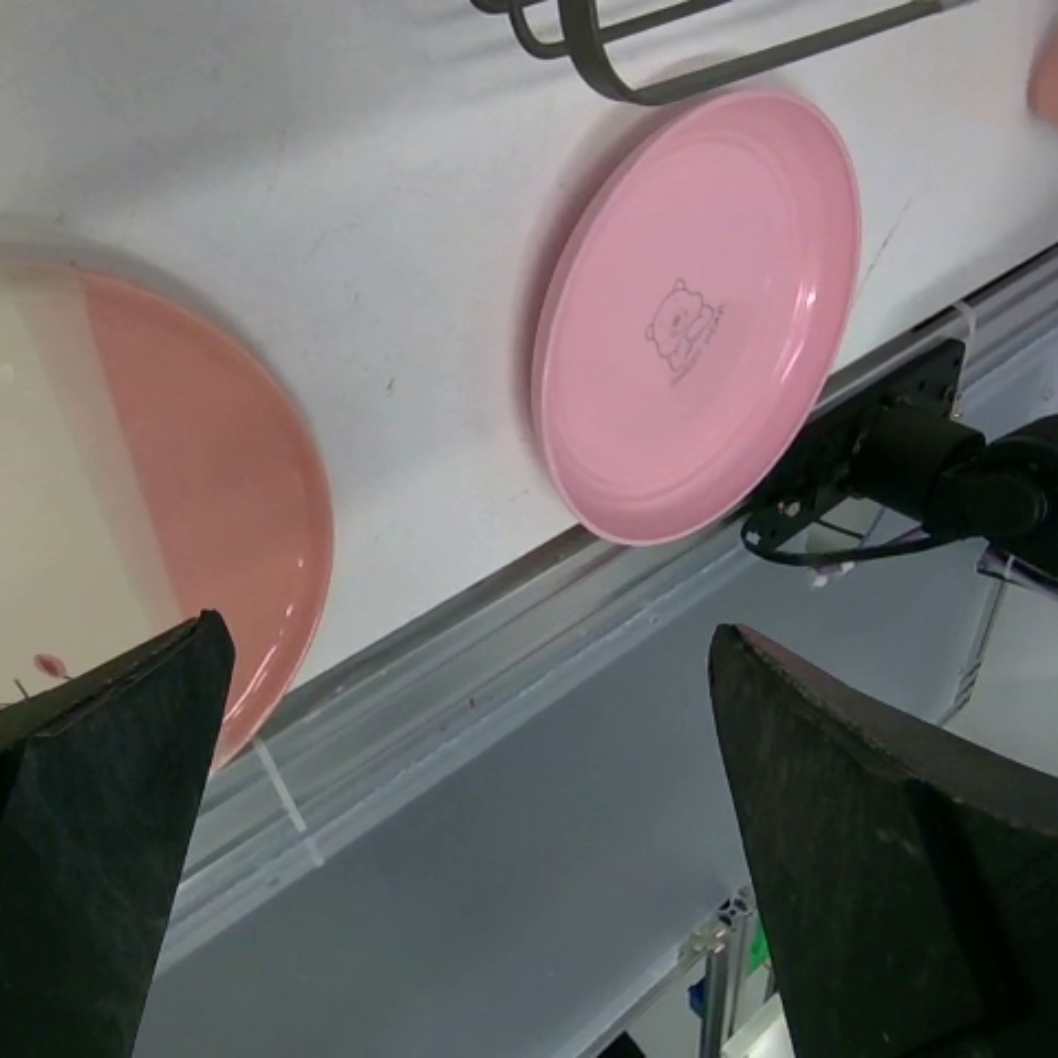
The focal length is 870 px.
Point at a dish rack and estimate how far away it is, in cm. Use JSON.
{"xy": [585, 38], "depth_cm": 17.2}
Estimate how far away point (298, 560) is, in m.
0.316
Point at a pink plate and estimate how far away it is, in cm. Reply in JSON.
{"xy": [697, 303], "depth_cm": 39.3}
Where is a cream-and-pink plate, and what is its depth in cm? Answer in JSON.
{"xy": [51, 468], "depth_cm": 25.0}
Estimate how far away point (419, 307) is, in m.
0.309
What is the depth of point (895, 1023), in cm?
8.1
